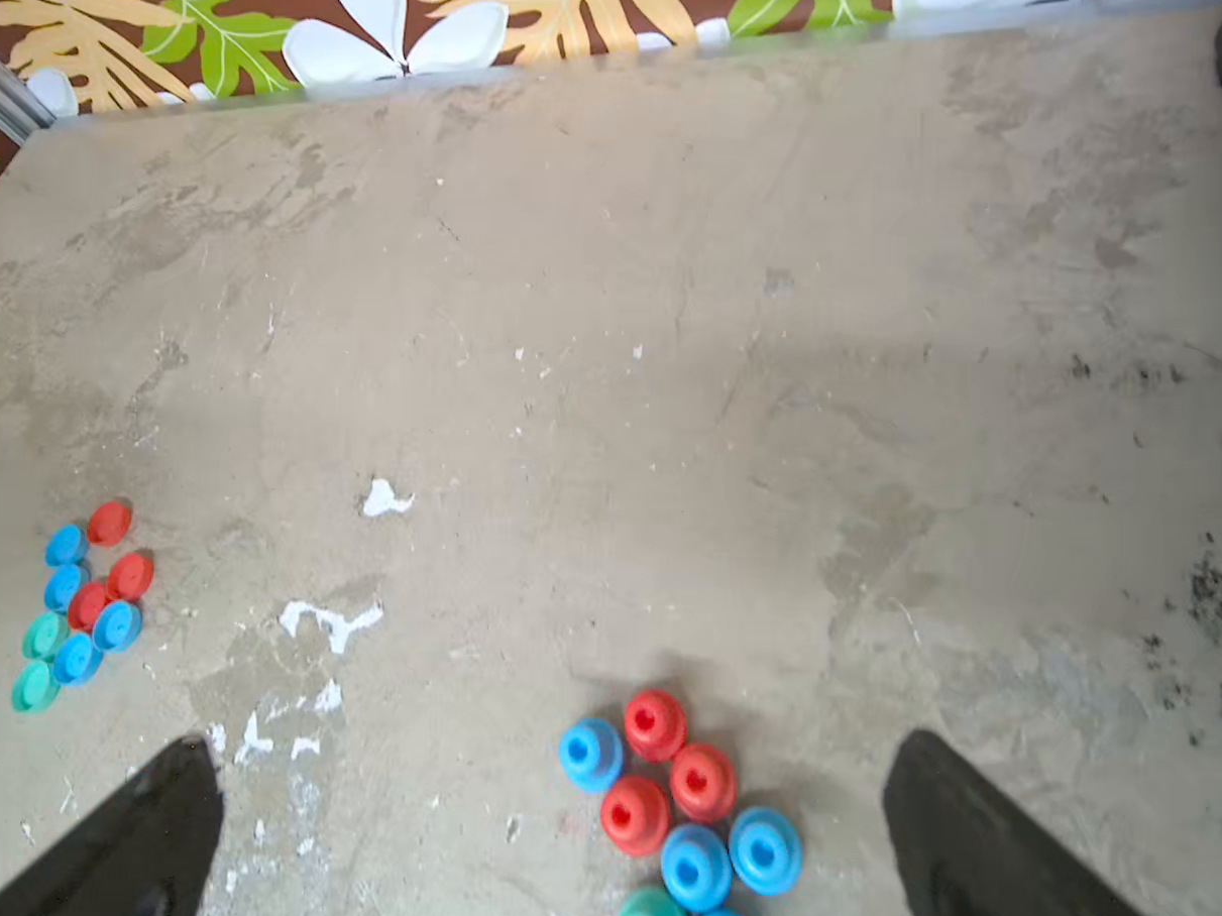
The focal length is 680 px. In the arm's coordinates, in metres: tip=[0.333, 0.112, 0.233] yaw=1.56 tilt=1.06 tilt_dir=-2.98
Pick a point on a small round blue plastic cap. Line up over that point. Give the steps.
Small round blue plastic cap: pixel (696, 873)
Spot straight below the gripper: (699, 824)
Gap right in the picture ≈ -0.003 m
Gap up in the picture ≈ -0.013 m
Picture right, in the arm's axes = (cos(yaw), sin(yaw)) = (cos(1.56), sin(1.56)) = (0.011, 1.000)
Picture up, in the arm's axes = (-sin(yaw), cos(yaw)) = (-1.000, 0.011)
Move = gap right × picture right + gap up × picture up = -0.003 × (0.011, 1.000) + (-0.013) × (-1.000, 0.011) = (0.013, -0.003) m
Goal = tip + move = (0.333, 0.112) + (0.013, -0.003) = (0.346, 0.109) m
Length of the move = √(0.013² + (-0.003)²) = 0.013 m
Lined up before the move (within 0.02 m)? 0.013 < 0.02, so yes
